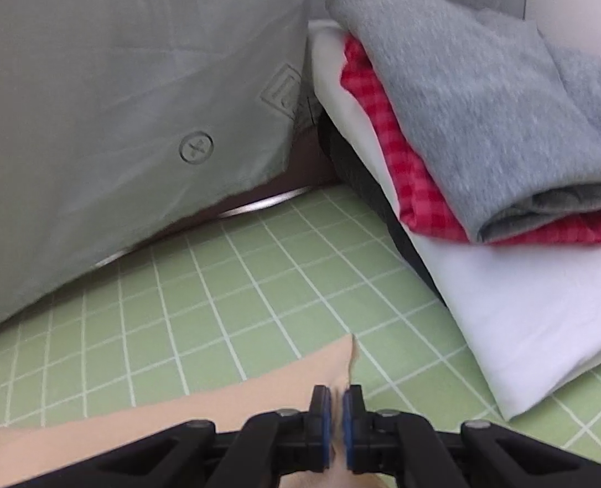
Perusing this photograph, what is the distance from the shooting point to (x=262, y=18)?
0.303 metres

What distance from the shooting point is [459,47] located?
221 millimetres

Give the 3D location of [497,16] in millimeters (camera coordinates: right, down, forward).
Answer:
(172, -216, 308)

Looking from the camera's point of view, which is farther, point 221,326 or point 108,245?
point 108,245

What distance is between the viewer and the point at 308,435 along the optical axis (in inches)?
3.66

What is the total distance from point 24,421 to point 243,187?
0.922 feet

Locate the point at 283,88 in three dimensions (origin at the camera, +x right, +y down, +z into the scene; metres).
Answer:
(-0.017, -0.139, 0.351)

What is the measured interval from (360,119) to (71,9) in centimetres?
22.8

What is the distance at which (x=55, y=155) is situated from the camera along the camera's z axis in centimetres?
27.5

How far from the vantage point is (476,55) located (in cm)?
21.8

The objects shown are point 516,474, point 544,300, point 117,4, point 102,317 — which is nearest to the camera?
point 516,474

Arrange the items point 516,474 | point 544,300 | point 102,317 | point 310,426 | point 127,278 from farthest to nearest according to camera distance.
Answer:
point 127,278 → point 102,317 → point 544,300 → point 310,426 → point 516,474

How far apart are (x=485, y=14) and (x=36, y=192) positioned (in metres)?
0.410

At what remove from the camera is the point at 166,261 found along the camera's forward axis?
388 mm

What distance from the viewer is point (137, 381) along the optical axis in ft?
0.860

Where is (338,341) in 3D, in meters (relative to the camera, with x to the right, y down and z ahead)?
(0.024, 0.062, 0.259)

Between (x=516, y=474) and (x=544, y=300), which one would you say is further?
(x=544, y=300)

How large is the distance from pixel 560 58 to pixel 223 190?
32.3cm

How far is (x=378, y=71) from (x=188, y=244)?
0.255 meters

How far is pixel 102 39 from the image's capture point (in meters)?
0.248

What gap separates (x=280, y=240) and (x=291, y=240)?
1.2cm

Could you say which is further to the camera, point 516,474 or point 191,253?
point 191,253

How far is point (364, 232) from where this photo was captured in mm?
383
